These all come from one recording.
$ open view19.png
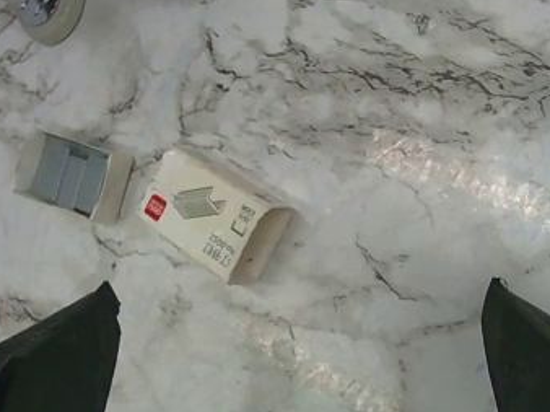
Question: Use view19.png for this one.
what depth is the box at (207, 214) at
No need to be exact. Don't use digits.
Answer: two hundred thirty-two millimetres

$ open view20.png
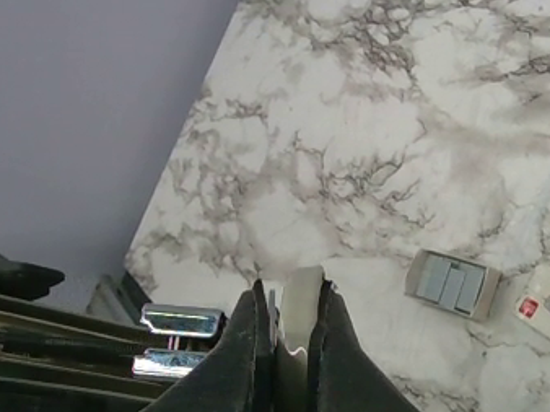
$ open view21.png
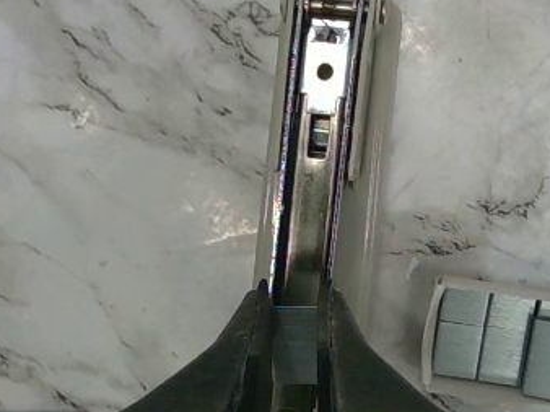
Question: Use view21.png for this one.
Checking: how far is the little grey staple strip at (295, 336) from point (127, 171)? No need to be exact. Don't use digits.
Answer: eighty-four millimetres

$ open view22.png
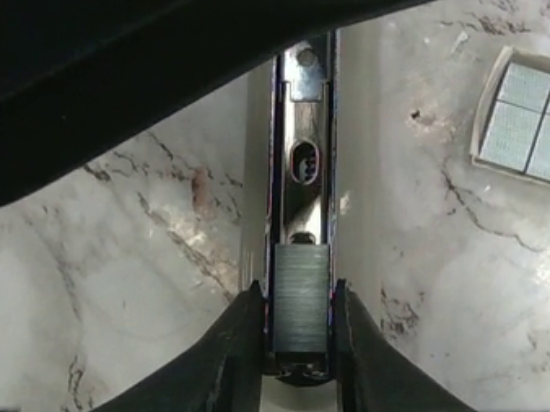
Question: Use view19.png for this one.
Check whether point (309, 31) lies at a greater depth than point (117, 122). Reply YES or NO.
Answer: NO

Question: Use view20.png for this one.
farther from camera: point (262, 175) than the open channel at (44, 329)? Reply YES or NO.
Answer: YES

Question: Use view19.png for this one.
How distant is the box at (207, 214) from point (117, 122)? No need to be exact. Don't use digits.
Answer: eighty-one millimetres

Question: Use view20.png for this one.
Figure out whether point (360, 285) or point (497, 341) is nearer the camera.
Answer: point (497, 341)

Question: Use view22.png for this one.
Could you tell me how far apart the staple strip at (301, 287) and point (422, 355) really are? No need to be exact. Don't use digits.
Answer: fifty-one millimetres

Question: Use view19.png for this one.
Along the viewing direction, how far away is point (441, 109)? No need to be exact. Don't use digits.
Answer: two hundred eight millimetres

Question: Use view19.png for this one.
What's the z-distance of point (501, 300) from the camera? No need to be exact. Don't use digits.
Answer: one hundred thirty-three millimetres

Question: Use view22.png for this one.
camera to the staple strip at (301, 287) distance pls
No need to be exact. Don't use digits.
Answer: one hundred thirty-nine millimetres

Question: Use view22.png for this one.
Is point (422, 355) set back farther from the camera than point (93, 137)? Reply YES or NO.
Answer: YES

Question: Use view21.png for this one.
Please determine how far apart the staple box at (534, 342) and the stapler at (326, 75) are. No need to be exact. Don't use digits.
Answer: ninety-two millimetres

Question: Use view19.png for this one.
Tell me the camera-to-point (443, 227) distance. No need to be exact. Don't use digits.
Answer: two hundred one millimetres

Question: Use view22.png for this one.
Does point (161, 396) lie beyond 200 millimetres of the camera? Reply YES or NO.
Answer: NO

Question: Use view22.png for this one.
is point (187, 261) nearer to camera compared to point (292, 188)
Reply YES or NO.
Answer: NO

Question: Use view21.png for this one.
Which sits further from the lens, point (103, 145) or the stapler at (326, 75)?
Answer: point (103, 145)

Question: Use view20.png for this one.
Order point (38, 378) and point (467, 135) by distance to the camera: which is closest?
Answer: point (38, 378)

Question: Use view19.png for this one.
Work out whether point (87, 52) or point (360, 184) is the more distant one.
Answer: point (87, 52)

